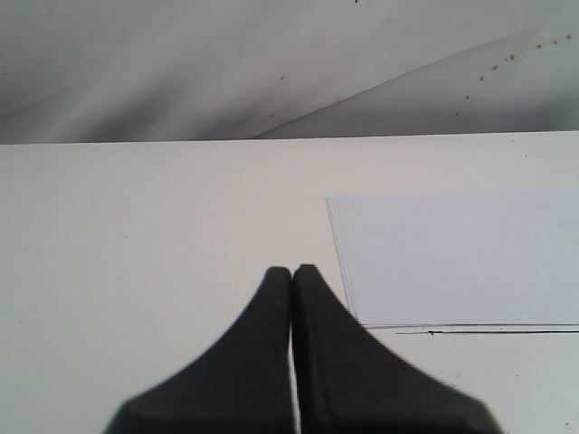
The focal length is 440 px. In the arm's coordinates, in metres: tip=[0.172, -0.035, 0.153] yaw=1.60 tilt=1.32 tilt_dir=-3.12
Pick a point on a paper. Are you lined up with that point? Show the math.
Paper: at (452, 258)
Where the gripper would land if it went straight down: below the picture
Offset right in the picture ≈ 0.164 m
Offset up in the picture ≈ 0.251 m
Picture right, in the arm's axes = (cos(yaw), sin(yaw)) = (cos(1.60), sin(1.60)) = (-0.029, 1.000)
Picture up, in the arm's axes = (-sin(yaw), cos(yaw)) = (-1.000, -0.029)
Move = offset right · picture right + offset up · picture up = 0.164 · (-0.029, 1.000) + 0.251 · (-1.000, -0.029) = (-0.256, 0.157) m
New position = tip + move = (0.172, -0.035) + (-0.256, 0.157) = (-0.084, 0.122) m
Distance to move = √((-0.256)² + 0.157²) = 0.300 m
Lined up (within 0.02 m)? 0.300 ≥ 0.02, so no
